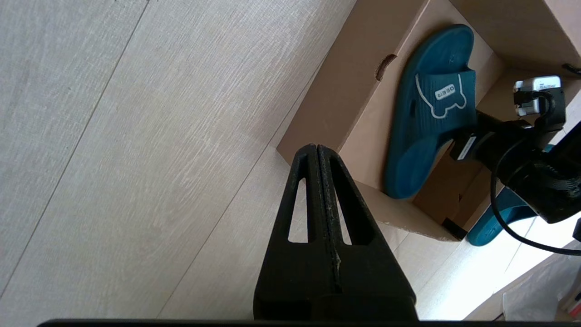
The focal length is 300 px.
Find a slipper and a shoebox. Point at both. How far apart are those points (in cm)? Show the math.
Slipper: pixel (434, 101), depth ≈ 41.9 cm
Shoebox: pixel (527, 35), depth ≈ 41.5 cm
Offset in the image plane ≈ 16.1 cm
Depth offset = 41.9 - 41.5 = 0.4 cm
Total distance = √(offset in the image plane² + depth offset²) = √(16.1² + 0.4²) = 16.1 cm
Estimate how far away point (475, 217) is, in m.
0.460
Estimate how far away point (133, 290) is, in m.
0.400
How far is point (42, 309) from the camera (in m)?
0.360
